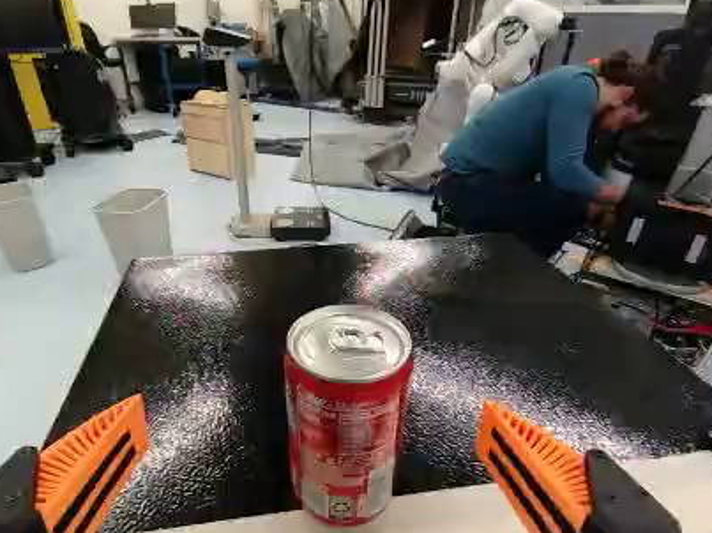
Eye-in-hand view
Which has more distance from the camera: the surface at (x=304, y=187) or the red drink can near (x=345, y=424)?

The more distant is the surface at (x=304, y=187).

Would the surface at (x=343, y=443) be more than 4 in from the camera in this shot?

yes

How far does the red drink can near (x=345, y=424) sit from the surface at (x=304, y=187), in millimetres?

Somewhere around 3305 mm.

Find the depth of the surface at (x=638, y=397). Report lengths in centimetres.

About 31.3 cm from the camera.

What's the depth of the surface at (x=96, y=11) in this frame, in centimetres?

It's about 598.2 cm away.

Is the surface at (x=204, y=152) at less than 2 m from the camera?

no

